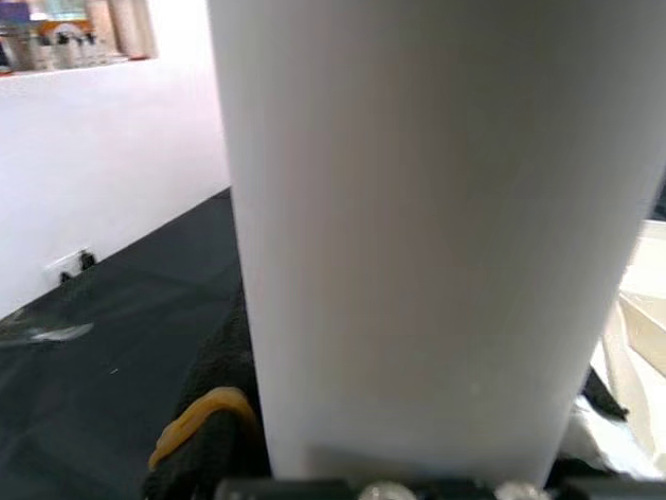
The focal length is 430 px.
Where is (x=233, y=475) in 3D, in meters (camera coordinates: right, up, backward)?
(-0.015, -0.034, -0.065)

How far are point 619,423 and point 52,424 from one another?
1.156ft

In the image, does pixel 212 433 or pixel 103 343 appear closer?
pixel 212 433

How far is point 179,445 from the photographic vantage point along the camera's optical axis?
0.066m

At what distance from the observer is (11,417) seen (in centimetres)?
30.7

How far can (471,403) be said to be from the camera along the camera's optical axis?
0.182ft

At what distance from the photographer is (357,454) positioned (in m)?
0.062

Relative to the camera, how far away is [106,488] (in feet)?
0.857

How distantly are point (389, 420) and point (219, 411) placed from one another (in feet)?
0.090

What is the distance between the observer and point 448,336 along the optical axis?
5.0 centimetres

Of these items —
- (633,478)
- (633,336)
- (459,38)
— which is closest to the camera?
(459,38)

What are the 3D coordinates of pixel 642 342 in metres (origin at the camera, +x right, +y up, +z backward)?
(0.235, -0.070, -0.322)

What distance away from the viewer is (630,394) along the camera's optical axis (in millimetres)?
288

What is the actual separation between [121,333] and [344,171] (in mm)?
393

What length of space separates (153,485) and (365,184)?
0.181 feet

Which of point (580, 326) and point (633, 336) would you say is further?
point (633, 336)

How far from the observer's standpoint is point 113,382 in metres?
0.330

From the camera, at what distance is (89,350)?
361 millimetres

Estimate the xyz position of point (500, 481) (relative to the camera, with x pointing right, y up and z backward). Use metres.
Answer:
(0.025, -0.035, -0.064)

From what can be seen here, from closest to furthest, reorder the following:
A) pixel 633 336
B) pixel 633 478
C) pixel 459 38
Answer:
pixel 459 38 → pixel 633 478 → pixel 633 336

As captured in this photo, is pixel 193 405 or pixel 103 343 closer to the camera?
pixel 193 405

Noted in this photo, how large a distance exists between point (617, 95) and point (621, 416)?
53mm
